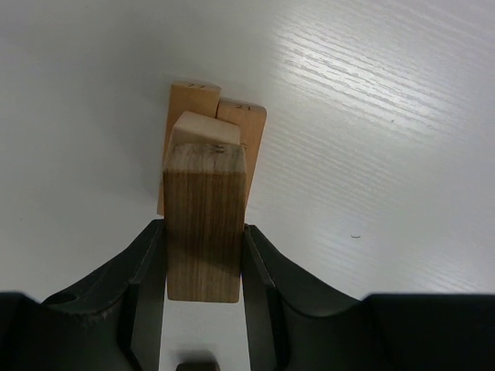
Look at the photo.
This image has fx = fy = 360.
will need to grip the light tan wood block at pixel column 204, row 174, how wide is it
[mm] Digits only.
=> 28
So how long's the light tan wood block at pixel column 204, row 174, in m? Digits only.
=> 0.062
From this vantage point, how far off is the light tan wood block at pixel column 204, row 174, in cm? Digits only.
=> 12.5
